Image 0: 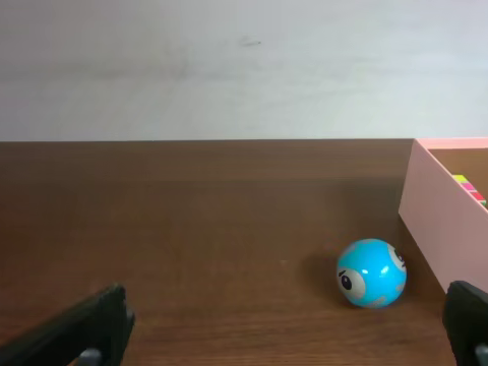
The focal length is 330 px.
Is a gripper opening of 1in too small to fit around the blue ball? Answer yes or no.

Yes

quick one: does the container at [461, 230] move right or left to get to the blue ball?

Left

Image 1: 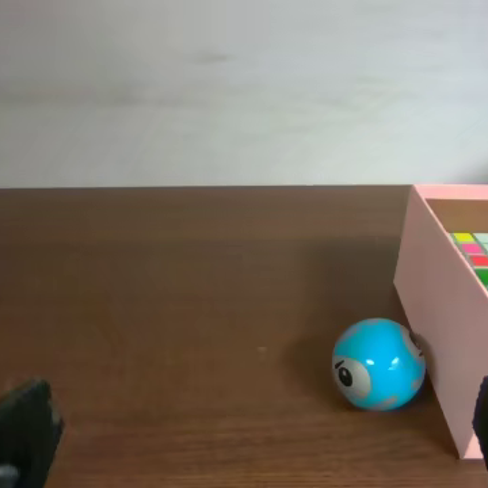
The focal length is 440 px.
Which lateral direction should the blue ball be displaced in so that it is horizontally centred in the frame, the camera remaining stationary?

Left

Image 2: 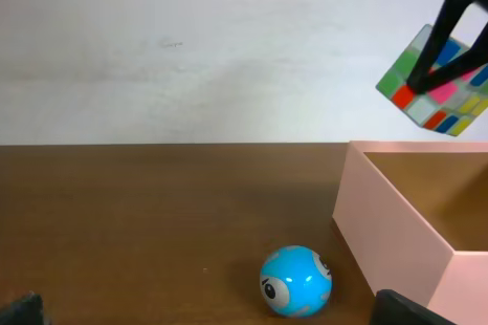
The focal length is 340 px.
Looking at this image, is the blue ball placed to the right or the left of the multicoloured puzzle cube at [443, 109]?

Left

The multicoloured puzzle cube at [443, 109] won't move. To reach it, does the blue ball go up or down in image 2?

Up

